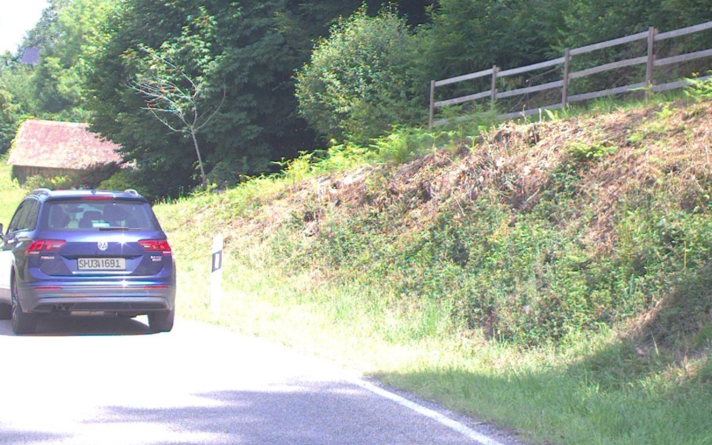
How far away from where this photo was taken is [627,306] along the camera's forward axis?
20.9 meters

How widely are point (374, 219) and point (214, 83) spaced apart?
71.0ft

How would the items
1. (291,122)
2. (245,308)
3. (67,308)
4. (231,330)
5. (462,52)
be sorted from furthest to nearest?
1. (291,122)
2. (462,52)
3. (245,308)
4. (231,330)
5. (67,308)

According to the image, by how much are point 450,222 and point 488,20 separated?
13.3 m

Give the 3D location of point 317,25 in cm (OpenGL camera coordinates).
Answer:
(-93, 478, -4910)

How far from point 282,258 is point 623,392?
1895 cm

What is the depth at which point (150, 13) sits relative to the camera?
5614 cm

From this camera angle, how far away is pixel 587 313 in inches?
841

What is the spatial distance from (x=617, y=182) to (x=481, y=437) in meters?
11.4

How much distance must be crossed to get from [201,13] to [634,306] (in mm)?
34800

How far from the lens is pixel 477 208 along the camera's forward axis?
1080 inches

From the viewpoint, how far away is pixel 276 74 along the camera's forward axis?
5321 cm

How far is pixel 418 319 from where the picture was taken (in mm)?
25033

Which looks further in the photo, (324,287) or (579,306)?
(324,287)

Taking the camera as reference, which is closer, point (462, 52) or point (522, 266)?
point (522, 266)

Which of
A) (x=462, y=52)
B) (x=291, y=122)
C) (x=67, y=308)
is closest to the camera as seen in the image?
(x=67, y=308)

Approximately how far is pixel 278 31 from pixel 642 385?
39446 mm

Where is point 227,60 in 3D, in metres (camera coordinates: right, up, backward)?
(-3.40, 4.25, -53.27)

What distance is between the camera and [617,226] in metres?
22.9

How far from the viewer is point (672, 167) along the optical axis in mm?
22573

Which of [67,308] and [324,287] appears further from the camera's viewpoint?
[324,287]

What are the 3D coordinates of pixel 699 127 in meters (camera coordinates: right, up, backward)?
(3.99, 1.10, -23.31)

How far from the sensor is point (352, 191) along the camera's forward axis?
1350 inches
